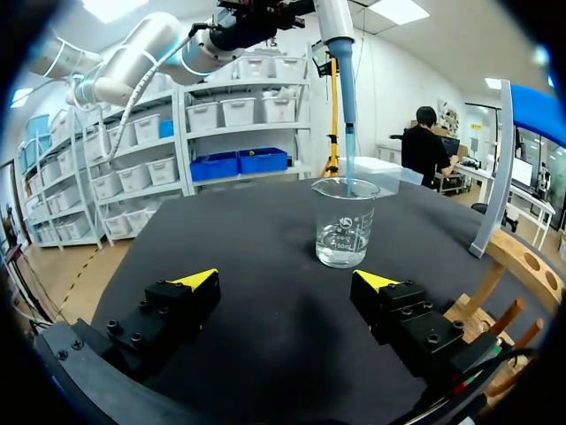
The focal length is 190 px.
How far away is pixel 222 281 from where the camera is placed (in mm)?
171

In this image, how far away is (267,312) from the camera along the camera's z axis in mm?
138

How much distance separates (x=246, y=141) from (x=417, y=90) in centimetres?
319.6

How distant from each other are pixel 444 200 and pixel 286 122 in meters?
1.447

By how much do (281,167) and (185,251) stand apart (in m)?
1.452

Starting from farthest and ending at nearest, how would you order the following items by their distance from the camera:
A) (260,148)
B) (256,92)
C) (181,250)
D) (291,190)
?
(260,148)
(256,92)
(291,190)
(181,250)

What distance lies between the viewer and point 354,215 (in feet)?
0.504

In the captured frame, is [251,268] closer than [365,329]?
No

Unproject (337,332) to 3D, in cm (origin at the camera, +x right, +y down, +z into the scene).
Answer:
(3.8, 9.5, 11.5)

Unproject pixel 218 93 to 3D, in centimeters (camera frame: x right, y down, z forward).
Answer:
(-67.9, -113.2, 152.8)

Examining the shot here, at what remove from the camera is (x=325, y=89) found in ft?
6.320

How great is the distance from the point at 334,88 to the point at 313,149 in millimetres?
636

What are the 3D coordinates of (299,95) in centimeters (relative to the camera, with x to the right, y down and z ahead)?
(13.5, -119.9, 175.1)

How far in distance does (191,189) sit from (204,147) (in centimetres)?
64.1

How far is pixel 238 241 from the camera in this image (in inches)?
9.45

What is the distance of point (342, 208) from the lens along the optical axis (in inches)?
6.05

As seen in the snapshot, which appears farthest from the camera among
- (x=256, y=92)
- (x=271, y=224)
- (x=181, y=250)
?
(x=256, y=92)

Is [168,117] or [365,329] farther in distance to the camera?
[168,117]

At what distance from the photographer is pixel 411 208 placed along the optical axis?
0.302m

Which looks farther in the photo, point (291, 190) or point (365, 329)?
point (291, 190)

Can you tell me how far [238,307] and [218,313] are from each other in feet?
0.061

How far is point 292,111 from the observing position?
148.9 centimetres

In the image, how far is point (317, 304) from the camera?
0.144 metres
